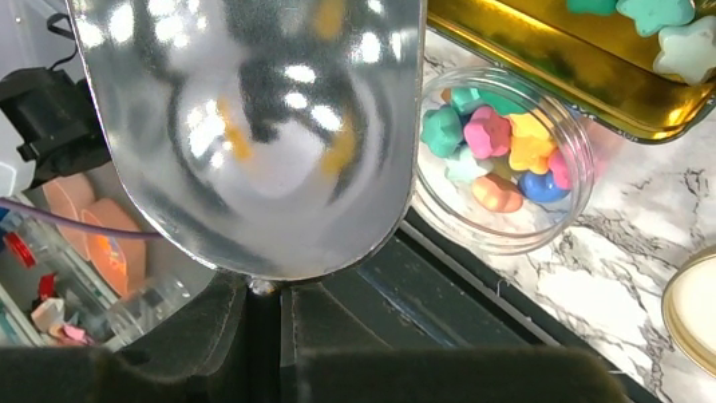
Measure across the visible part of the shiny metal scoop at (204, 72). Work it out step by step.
Actual size ~ 5.7 cm
Endpoints: (87, 72), (419, 72)
Apparent size = 419 - 87 = 332 px
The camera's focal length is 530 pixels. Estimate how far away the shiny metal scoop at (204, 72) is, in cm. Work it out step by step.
Depth = focal length * actual size / apparent size = 530 * 5.7 / 332 = 9.1 cm
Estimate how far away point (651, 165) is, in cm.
22.9
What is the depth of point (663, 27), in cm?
18.6
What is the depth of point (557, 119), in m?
0.21
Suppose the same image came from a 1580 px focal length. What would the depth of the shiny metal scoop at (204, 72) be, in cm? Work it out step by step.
Depth = focal length * actual size / apparent size = 1580 * 5.7 / 332 = 27.1 cm
